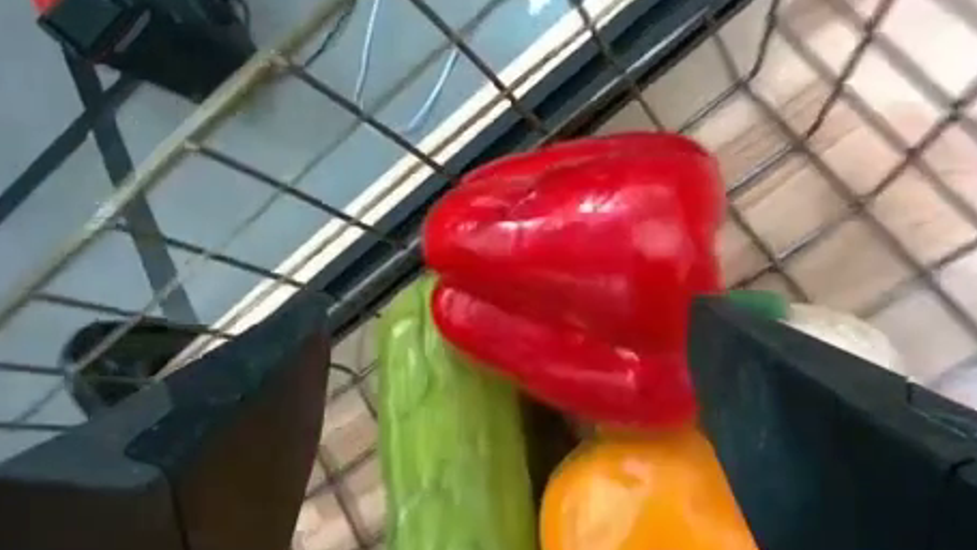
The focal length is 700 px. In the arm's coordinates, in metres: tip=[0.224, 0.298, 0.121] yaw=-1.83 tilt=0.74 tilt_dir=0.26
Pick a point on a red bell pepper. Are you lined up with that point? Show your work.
Red bell pepper: at (582, 269)
Spot straight below the gripper: (593, 345)
Gap right in the picture ≈ 0.001 m
Gap up in the picture ≈ 0.016 m
Picture right, in the arm's axes = (cos(yaw), sin(yaw)) = (cos(-1.83), sin(-1.83)) = (-0.256, -0.967)
Picture up, in the arm's axes = (-sin(yaw), cos(yaw)) = (0.967, -0.256)
Move = gap right × picture right + gap up × picture up = 0.001 × (-0.256, -0.967) + 0.016 × (0.967, -0.256) = (0.015, -0.005) m
Goal = tip + move = (0.224, 0.298) + (0.015, -0.005) = (0.239, 0.293) m
Length of the move = √(0.015² + (-0.005)²) = 0.016 m
Lined up (within 0.02 m)? 0.016 < 0.02, so yes
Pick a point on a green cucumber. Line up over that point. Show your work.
Green cucumber: at (447, 441)
Spot straight below the gripper: (593, 345)
Gap right in the picture ≈ -0.048 m
Gap up in the picture ≈ -0.022 m
Picture right, in the arm's axes = (cos(yaw), sin(yaw)) = (cos(-1.83), sin(-1.83)) = (-0.256, -0.967)
Picture up, in the arm's axes = (-sin(yaw), cos(yaw)) = (0.967, -0.256)
Move = gap right × picture right + gap up × picture up = -0.048 × (-0.256, -0.967) + (-0.022) × (0.967, -0.256) = (-0.009, 0.052) m
Goal = tip + move = (0.224, 0.298) + (-0.009, 0.052) = (0.215, 0.350) m
Length of the move = √((-0.009)² + 0.052²) = 0.053 m
Lined up before moving (within 0.02 m)? 0.053 ≥ 0.02, so no
